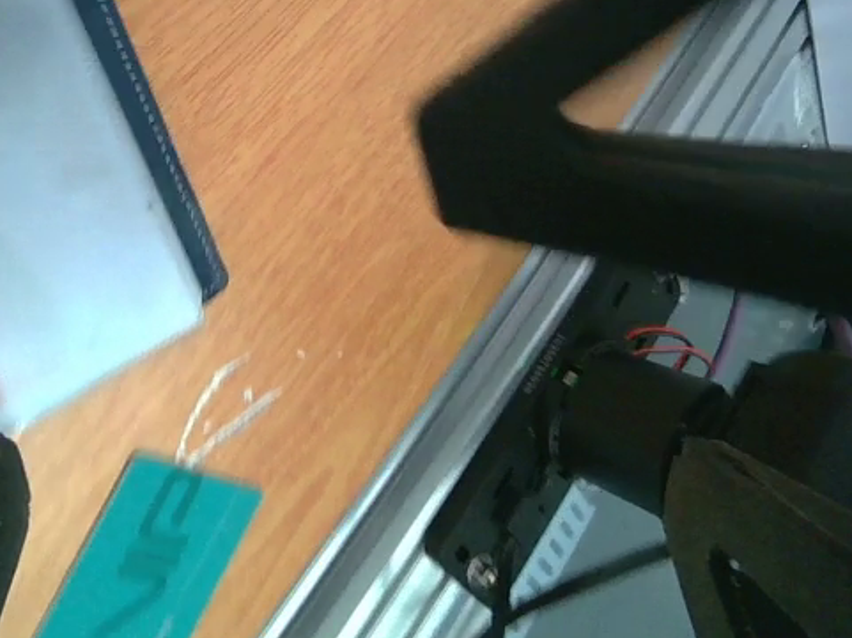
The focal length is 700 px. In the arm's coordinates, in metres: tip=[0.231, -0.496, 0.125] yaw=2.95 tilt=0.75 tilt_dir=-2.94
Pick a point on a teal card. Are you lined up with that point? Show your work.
Teal card: pixel (160, 546)
Going straight down, the gripper lands at: (79, 306)
Offset right in the picture ≈ 0.025 m
Offset up in the picture ≈ -0.085 m
Picture right, in the arm's axes = (cos(yaw), sin(yaw)) = (cos(2.95), sin(2.95)) = (-0.982, 0.190)
Picture up, in the arm's axes = (-sin(yaw), cos(yaw)) = (-0.190, -0.982)
Move = offset right × picture right + offset up × picture up = 0.025 × (-0.982, 0.190) + (-0.085) × (-0.190, -0.982) = (-0.008, 0.088) m
New position = tip + move = (0.231, -0.496) + (-0.008, 0.088) = (0.223, -0.408) m
Length of the move = √((-0.008)² + 0.088²) = 0.088 m
Lined up (within 0.02 m)? 0.088 ≥ 0.02, so no
